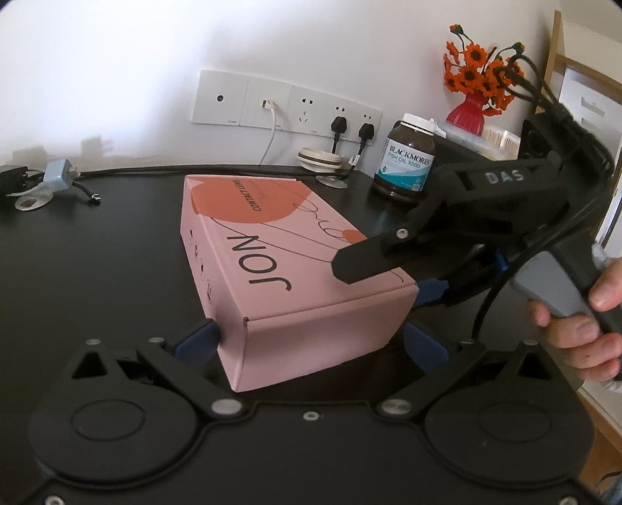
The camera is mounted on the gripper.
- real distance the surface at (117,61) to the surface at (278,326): 0.439 metres
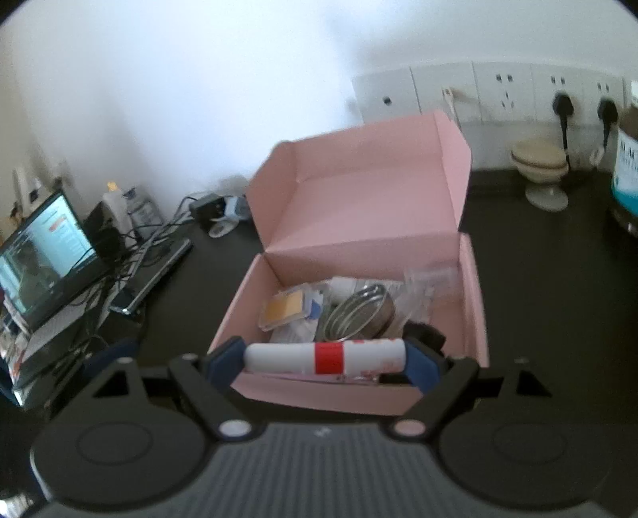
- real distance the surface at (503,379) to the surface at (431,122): 0.281 metres
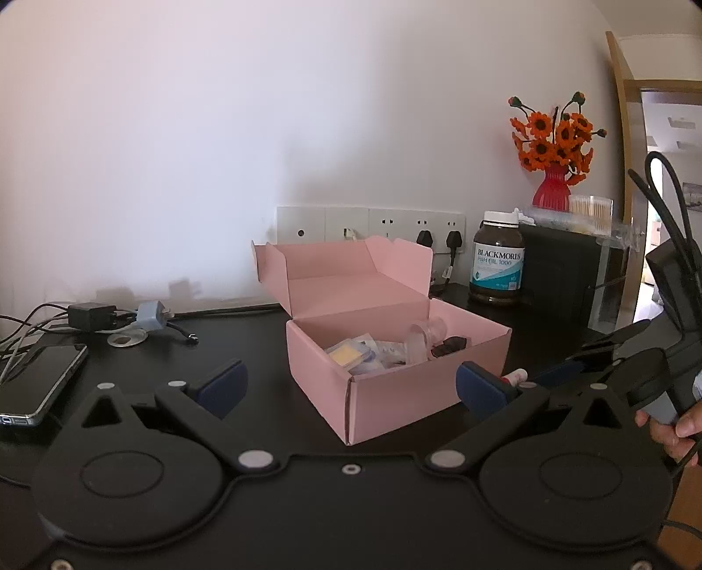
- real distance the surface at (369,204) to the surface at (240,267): 0.258 metres
